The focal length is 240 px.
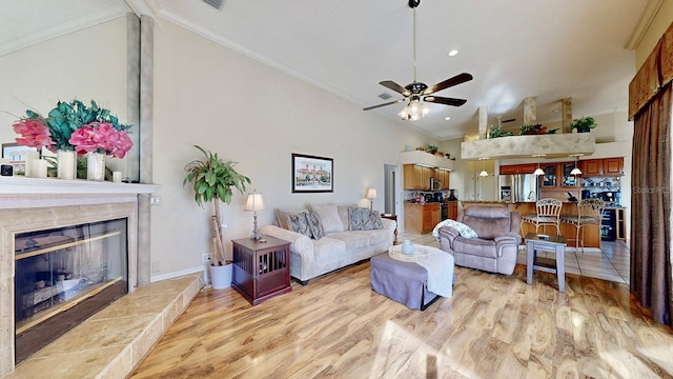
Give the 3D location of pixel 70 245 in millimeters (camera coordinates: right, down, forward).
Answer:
(-2191, 464, 1998)

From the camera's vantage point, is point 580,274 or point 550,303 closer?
point 550,303

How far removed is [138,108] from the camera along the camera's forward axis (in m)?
2.80

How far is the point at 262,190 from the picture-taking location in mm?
3980

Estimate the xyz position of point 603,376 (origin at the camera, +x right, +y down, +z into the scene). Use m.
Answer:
(1.88, 1.32, 1.71)

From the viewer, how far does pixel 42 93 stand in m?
1.92

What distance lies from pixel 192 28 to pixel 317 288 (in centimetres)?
382

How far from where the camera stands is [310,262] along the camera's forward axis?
330 centimetres

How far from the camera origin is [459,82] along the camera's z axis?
2.59 m

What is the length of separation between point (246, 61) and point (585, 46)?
5.06 metres

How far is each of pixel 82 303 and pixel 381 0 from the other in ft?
13.4

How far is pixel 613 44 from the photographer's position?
3492mm

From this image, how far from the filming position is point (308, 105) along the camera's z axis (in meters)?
4.71

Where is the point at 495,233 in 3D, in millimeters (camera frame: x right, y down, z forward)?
(2655, 727, 4035)

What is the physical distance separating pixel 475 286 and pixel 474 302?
1.73 feet

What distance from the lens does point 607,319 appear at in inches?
95.0

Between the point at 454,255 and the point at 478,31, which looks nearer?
the point at 478,31

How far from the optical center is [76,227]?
6.66 feet

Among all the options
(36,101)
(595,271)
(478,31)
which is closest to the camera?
(36,101)

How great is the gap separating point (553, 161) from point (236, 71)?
29.0 feet

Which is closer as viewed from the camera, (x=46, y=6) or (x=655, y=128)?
(x=46, y=6)

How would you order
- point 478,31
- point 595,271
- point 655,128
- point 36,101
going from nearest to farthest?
point 36,101 < point 655,128 < point 478,31 < point 595,271

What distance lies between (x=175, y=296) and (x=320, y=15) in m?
3.54
